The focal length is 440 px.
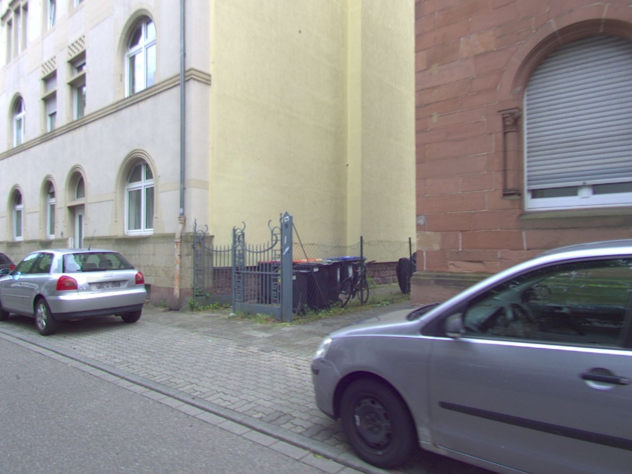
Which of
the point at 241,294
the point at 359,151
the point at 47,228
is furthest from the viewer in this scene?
the point at 47,228

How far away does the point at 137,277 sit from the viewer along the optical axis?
7.80 metres

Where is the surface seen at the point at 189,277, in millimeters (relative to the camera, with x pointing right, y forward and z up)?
(-2835, 9761, -881)

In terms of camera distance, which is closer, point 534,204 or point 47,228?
point 534,204

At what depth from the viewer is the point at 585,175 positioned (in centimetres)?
544

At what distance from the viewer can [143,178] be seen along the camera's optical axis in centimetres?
1160

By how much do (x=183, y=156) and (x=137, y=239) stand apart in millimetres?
2713

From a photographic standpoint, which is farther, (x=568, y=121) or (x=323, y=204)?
(x=323, y=204)

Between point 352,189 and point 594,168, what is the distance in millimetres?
9355

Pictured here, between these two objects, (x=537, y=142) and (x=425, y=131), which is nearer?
(x=537, y=142)

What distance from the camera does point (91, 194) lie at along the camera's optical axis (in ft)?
42.6

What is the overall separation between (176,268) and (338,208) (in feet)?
19.3

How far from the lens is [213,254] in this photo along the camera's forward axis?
33.3 feet

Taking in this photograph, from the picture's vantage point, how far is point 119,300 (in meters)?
7.46

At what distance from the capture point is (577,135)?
551 centimetres

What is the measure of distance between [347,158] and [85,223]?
871cm

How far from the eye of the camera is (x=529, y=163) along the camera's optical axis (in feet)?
19.0

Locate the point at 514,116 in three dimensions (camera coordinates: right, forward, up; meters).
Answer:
(2.51, 5.74, 1.48)

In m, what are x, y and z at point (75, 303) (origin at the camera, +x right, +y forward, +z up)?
(-3.89, 6.95, -1.04)

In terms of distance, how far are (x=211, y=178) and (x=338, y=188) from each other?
5.03 meters

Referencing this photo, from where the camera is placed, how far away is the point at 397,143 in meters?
16.3

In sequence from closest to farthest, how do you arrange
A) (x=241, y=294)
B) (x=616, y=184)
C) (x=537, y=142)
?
1. (x=616, y=184)
2. (x=537, y=142)
3. (x=241, y=294)

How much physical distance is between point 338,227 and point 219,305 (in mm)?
5346
